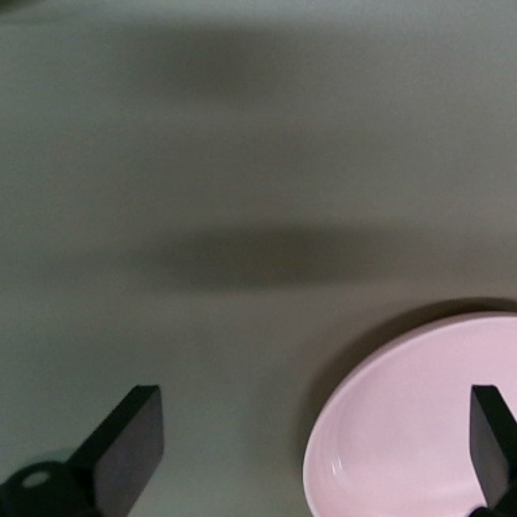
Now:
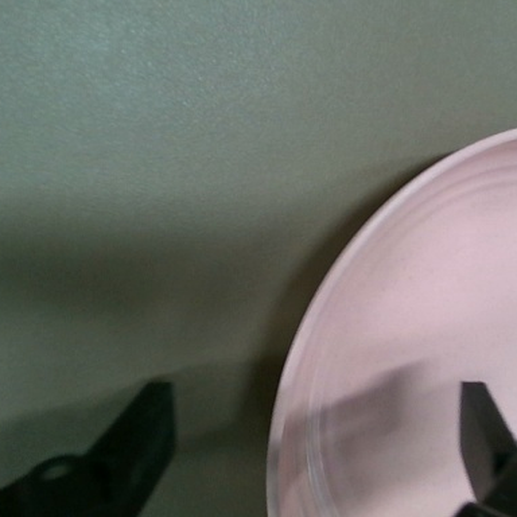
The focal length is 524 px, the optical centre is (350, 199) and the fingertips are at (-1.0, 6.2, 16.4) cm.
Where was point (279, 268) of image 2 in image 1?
[340, 340]
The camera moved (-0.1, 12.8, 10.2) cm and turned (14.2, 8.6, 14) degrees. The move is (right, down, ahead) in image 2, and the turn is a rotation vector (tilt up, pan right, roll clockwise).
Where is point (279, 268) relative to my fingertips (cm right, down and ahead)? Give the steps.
Match in image 1: (340, 340)
Lens distortion: small
With the camera's turn undone = (340, 340) rotated by (-14.2, -8.6, -14) degrees = (311, 502)
Shift in y = 502 - 268 = 234 px
Pixels from centre = 502 - 199 = 303 px
Depth = (focal length * move down - pixels from centre * move ahead) / shift = (524 * 12.8 - 303 * 10.2) / 234 = (6707.2 - 3090.6) / 234 = 3616.6 / 234 = 15.5 cm
Right of the camera = (x - centre x) * depth / focal length = (279 - 350) * 15.5 / 524 = -2.1 cm
Down from the camera = (y - centre y) * depth / focal length = (268 - 199) * 15.5 / 524 = 2.0 cm
Offset = (right, down, depth) - fingertips = (-2.1, 2.0, 15.5) - (-1.0, 6.2, 16.4) = (-1.1, -4.2, -0.9) cm
Would closing now pinch that exact spot? no
